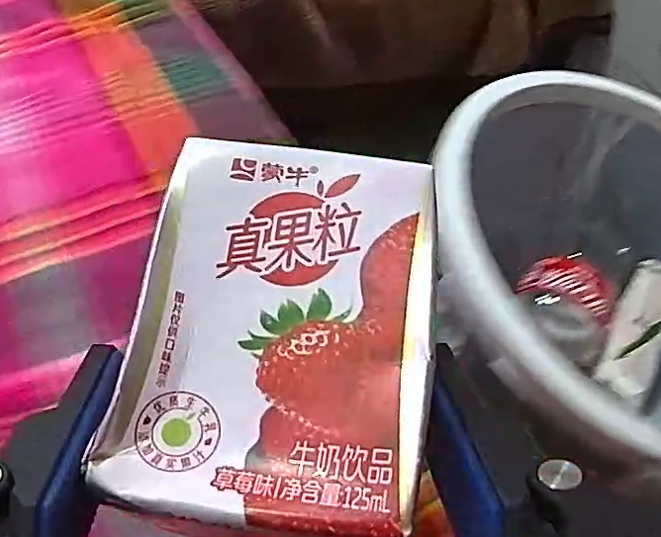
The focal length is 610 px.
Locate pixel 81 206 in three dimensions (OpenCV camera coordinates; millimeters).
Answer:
(-95, -23, 219)

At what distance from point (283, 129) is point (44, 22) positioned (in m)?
0.151

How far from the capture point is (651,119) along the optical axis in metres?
0.333

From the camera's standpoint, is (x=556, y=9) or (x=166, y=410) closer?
(x=166, y=410)

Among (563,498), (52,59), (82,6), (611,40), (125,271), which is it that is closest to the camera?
(563,498)

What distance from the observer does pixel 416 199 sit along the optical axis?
0.110 meters

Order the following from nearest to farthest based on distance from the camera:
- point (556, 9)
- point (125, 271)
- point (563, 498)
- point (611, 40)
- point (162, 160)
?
point (563, 498) < point (125, 271) < point (162, 160) < point (556, 9) < point (611, 40)

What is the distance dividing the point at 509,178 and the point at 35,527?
1.058ft

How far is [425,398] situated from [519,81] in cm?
26.2

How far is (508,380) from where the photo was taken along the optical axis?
214 mm

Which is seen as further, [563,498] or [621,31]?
[621,31]

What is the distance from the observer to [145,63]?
0.907ft

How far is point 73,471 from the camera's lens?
0.081 metres

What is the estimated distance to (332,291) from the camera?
10.2cm

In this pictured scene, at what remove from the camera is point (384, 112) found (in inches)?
29.97

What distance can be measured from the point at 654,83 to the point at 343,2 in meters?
0.518

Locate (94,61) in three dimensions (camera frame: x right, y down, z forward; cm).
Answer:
(-11.6, -10.1, 27.1)

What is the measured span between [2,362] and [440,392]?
0.146 m

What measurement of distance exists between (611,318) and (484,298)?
0.147 m

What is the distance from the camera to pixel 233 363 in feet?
0.315

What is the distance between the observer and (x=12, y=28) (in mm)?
278

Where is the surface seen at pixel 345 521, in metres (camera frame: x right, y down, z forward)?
(0.003, 0.037, 0.083)

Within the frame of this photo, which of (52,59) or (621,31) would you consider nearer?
(52,59)
